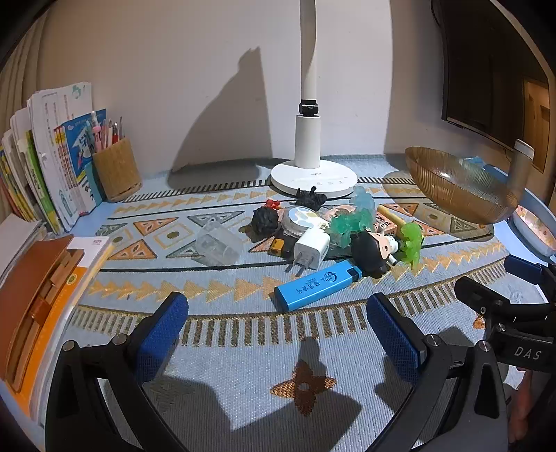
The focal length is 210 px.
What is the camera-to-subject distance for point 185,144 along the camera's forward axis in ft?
1.36

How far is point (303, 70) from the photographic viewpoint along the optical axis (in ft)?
0.94

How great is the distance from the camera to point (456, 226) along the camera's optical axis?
0.26 metres

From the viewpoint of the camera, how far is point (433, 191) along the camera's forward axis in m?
0.27

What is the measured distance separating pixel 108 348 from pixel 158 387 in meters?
0.10

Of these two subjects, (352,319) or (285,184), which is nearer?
(352,319)

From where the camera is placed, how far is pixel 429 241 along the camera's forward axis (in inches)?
9.28

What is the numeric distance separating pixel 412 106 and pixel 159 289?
608 millimetres

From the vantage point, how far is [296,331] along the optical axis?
0.511 feet

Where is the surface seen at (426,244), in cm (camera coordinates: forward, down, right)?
(23.0, 1.6, 19.9)

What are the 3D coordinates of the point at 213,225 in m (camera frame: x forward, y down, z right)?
(0.270, -0.009, -0.081)

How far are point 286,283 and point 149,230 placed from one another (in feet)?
0.70

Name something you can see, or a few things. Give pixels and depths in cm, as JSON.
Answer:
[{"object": "blue lighter", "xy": [318, 285], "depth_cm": 17.8}, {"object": "white charger plug", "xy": [311, 249], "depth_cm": 19.8}]

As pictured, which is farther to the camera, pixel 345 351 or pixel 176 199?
pixel 176 199

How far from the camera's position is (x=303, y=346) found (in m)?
0.14

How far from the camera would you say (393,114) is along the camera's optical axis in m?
0.39

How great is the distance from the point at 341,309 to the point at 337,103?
1.336ft

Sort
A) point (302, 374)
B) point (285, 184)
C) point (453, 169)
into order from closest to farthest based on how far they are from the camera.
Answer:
point (302, 374), point (285, 184), point (453, 169)
